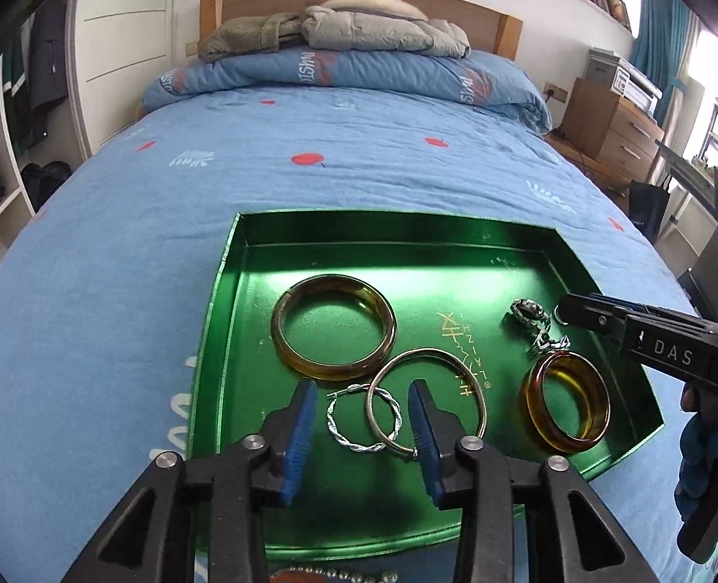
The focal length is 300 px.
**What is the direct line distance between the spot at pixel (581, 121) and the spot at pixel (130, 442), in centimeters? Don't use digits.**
one hundred ninety-nine centimetres

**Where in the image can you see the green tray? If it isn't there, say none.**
(221, 308)

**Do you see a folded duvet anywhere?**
yes

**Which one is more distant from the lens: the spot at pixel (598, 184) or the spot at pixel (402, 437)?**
the spot at pixel (598, 184)

